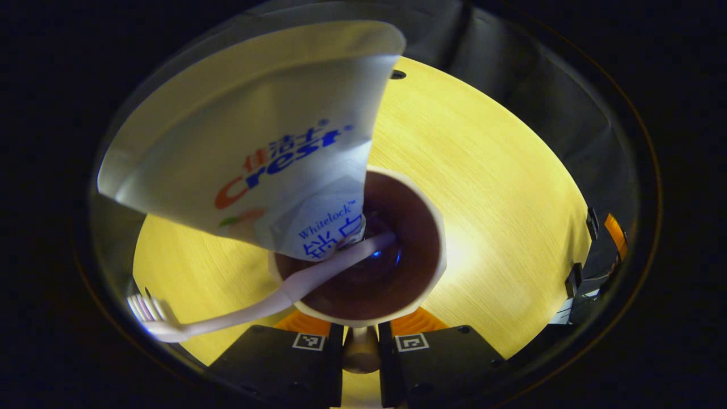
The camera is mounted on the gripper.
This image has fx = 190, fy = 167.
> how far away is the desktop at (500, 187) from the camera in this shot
about 182 millimeters
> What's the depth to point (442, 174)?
about 194 millimeters
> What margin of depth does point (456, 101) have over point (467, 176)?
about 46 millimeters
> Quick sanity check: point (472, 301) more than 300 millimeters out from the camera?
no
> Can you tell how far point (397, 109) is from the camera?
about 229 millimeters
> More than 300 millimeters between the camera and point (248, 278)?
no
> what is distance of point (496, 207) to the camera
about 177 millimeters
